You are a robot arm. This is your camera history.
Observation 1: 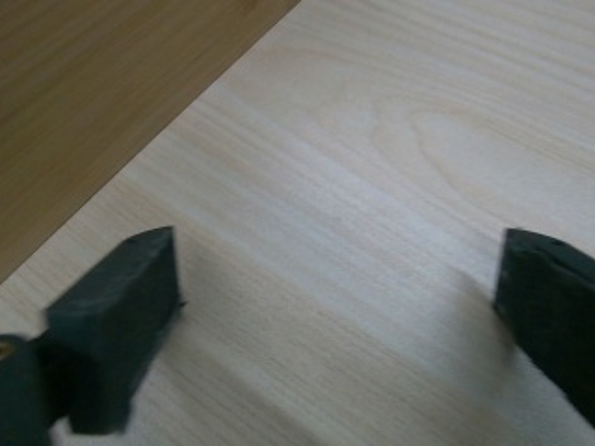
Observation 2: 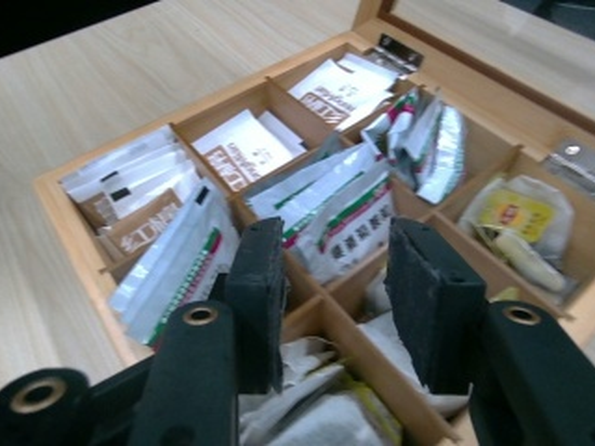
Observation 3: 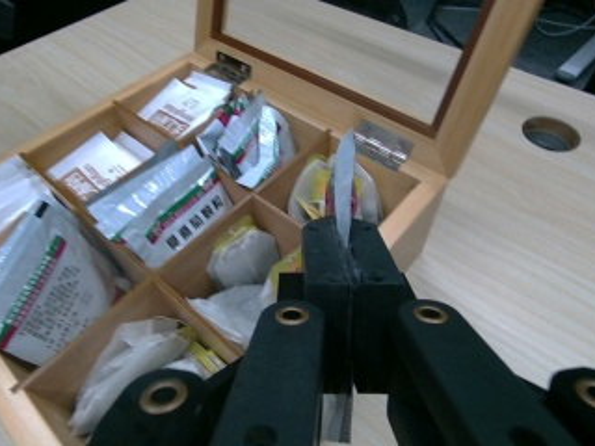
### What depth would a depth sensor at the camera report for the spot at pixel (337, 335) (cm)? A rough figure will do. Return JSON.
{"answer_cm": 8}

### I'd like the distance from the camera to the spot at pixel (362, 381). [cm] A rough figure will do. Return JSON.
{"answer_cm": 8}

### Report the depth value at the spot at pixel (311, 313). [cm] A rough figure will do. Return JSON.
{"answer_cm": 7}

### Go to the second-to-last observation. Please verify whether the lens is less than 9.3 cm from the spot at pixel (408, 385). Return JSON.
{"answer": false}

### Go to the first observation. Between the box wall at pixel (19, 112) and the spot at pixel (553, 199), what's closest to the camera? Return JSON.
{"answer": "box wall at pixel (19, 112)"}

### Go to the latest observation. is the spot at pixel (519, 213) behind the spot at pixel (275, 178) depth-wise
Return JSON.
{"answer": true}

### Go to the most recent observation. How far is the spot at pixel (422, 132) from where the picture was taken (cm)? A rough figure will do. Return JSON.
{"answer_cm": 23}

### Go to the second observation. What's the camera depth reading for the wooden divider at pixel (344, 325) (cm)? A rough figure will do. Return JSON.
{"answer_cm": 17}

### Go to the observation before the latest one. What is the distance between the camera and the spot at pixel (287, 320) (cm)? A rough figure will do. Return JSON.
{"answer_cm": 16}

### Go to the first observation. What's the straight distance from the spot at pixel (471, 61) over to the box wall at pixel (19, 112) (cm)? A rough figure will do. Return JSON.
{"answer_cm": 14}

